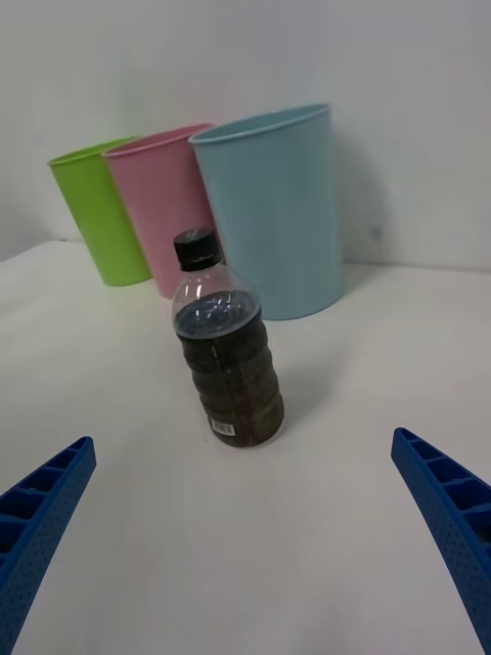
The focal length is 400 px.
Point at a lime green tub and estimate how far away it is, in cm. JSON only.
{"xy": [101, 210], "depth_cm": 65.6}
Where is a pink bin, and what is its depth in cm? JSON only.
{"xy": [166, 204], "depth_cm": 55.0}
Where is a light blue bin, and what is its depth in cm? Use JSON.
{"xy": [275, 204], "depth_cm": 43.3}
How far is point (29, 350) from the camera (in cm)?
60.2
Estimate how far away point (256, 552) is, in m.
0.272
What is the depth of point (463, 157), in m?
0.453
